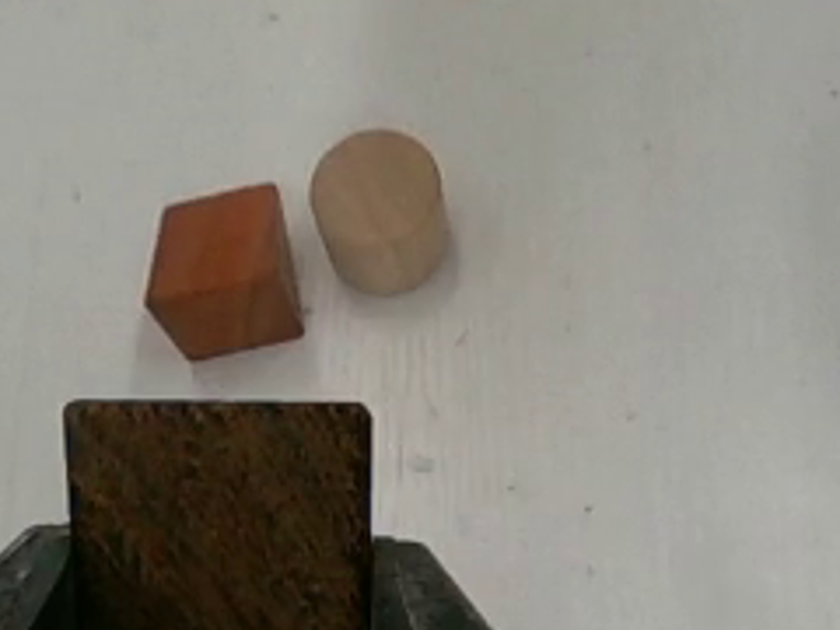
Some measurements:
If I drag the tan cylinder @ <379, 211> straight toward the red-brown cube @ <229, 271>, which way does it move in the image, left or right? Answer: Left
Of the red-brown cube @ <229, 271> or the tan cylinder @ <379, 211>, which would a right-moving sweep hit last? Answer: The tan cylinder
